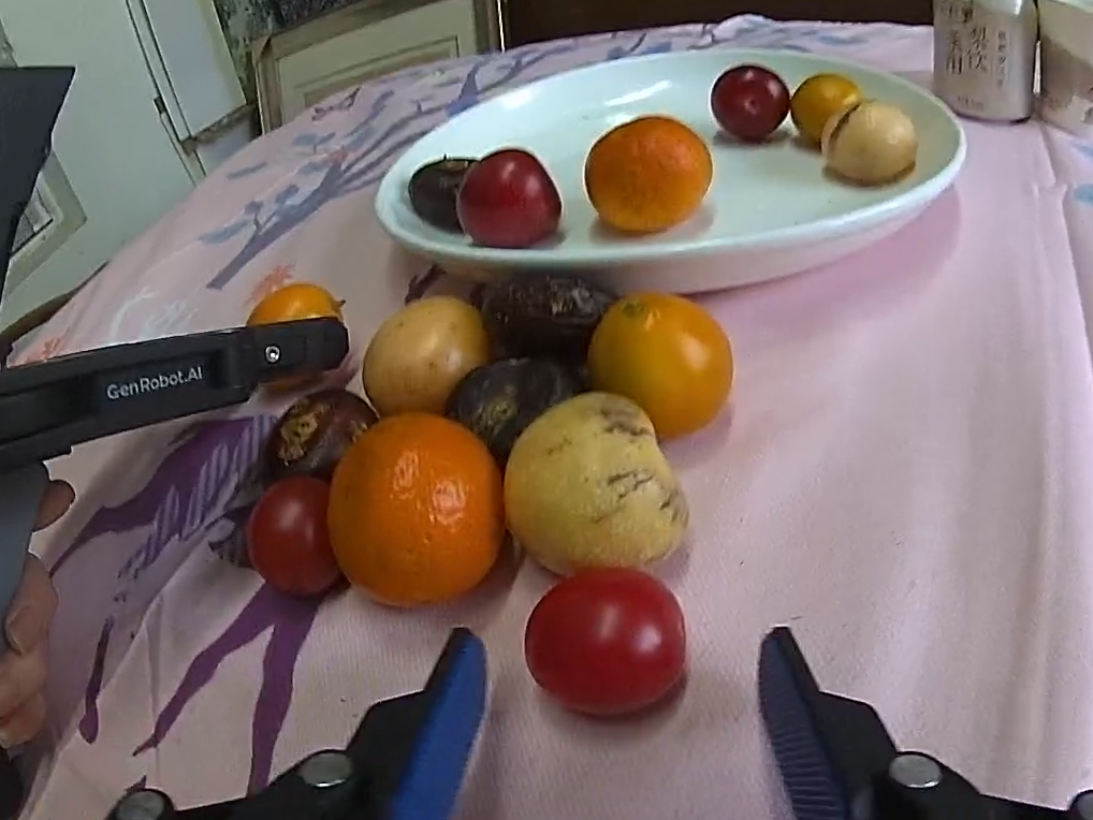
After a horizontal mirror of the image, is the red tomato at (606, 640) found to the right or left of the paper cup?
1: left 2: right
2

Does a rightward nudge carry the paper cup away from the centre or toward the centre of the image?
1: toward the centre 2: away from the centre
2

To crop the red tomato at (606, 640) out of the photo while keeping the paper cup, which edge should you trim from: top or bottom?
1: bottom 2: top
1

